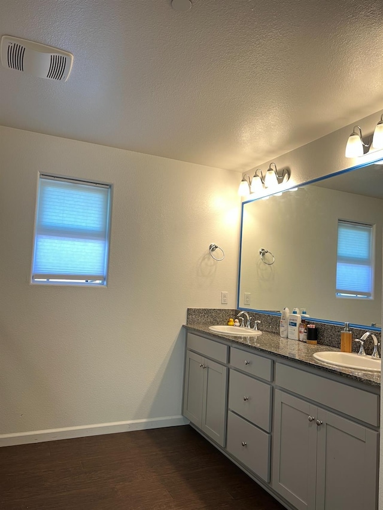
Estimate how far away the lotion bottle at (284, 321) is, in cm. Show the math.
Edges: (285, 307), (283, 337)
True span: about 23.4 cm
Apparent span = sqrt((285 - 283)^2 + (337 - 307)^2) = 30 px
Focal length: about 400 px
Depth = focal length * true span / apparent span = 400 * 23.4 / 30 = 312.0 cm
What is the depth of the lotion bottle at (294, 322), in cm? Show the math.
Edges: (295, 307), (293, 340)
True span: about 24.0 cm
Apparent span = sqrt((295 - 293)^2 + (340 - 307)^2) = 33 px
Depth = focal length * true span / apparent span = 400 * 24.0 / 33 = 290.9 cm
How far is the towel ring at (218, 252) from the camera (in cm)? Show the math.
Edges: (216, 244), (216, 261)
True span: about 15.4 cm
Apparent span = 261 - 244 = 17 px
Depth = focal length * true span / apparent span = 400 * 15.4 / 17 = 362.4 cm
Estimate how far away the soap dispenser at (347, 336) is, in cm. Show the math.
Edges: (346, 322), (346, 352)
True span: about 18.4 cm
Apparent span = 352 - 322 = 30 px
Depth = focal length * true span / apparent span = 400 * 18.4 / 30 = 245.3 cm
